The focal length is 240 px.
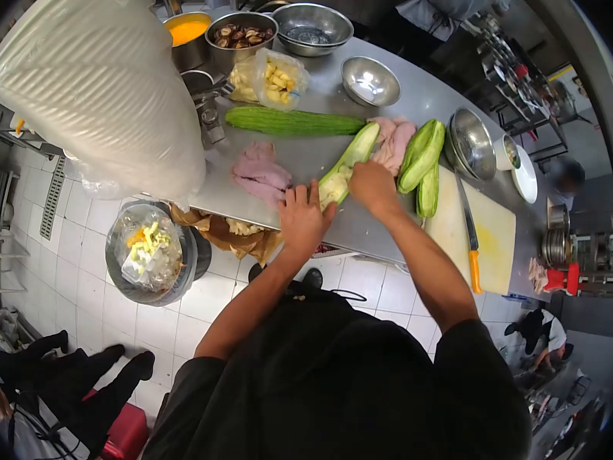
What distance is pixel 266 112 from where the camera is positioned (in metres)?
0.475

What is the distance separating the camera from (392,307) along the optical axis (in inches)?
56.30

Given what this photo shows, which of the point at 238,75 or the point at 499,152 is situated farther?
the point at 499,152

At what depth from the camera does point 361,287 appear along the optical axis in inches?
56.06

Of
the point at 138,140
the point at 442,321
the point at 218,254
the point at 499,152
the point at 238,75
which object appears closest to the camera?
the point at 138,140

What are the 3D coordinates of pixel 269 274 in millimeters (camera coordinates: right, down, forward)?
(-62, 75, 392)

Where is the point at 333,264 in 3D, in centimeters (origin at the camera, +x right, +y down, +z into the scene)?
(16.4, 20.6, 141.2)

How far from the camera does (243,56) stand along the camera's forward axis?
436mm

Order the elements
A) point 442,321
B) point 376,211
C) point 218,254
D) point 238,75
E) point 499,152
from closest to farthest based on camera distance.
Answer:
1. point 442,321
2. point 376,211
3. point 238,75
4. point 499,152
5. point 218,254

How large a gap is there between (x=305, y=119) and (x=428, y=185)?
0.347 m

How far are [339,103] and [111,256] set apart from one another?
0.958m

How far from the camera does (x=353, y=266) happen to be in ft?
4.585

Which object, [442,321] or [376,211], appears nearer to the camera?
[442,321]

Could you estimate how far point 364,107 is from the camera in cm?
56.9

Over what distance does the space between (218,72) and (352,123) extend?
379 millimetres

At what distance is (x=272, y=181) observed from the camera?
1.506ft

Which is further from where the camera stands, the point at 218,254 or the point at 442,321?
the point at 218,254

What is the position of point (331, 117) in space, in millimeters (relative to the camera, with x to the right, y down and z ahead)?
(61, -266, 512)

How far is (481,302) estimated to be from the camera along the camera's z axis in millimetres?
1629

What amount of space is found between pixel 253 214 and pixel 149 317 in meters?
1.197

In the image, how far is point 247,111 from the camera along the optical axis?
47.1 centimetres

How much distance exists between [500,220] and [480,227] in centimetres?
11.3

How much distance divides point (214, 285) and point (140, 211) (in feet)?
2.147
